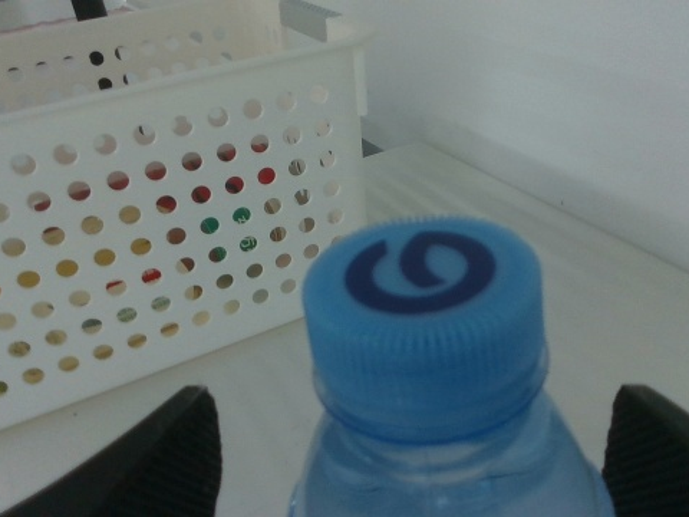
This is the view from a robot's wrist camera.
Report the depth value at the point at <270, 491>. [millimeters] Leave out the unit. 264
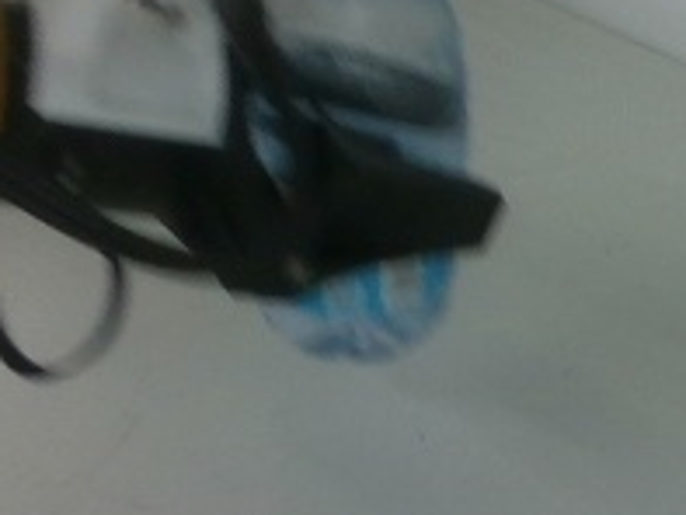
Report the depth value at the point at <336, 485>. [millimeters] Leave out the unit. 544
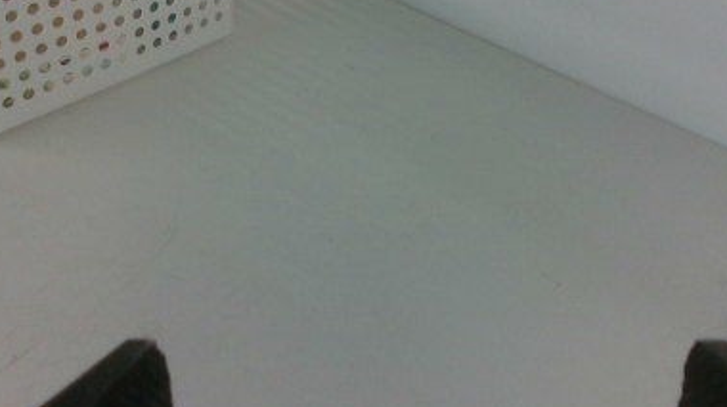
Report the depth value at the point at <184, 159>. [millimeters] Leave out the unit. 622
